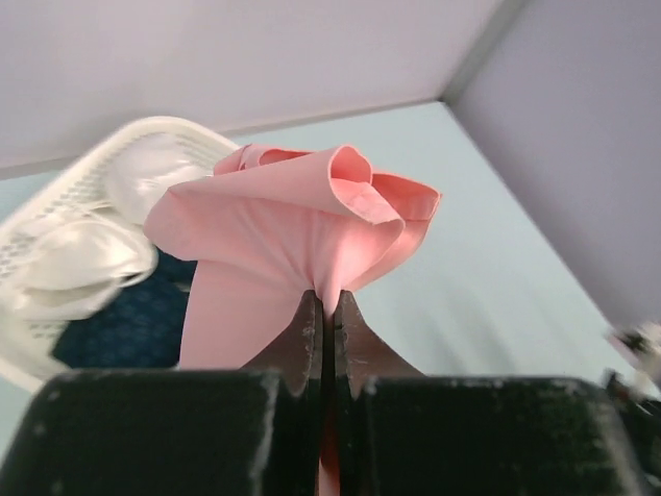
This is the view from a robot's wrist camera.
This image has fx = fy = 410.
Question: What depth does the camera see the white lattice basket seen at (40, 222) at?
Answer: 0.428 meters

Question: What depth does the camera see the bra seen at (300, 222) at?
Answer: 0.141 meters

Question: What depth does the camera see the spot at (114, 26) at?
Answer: 0.443 meters

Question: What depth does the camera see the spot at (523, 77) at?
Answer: 0.766 meters

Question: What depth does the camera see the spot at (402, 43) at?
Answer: 0.695 meters

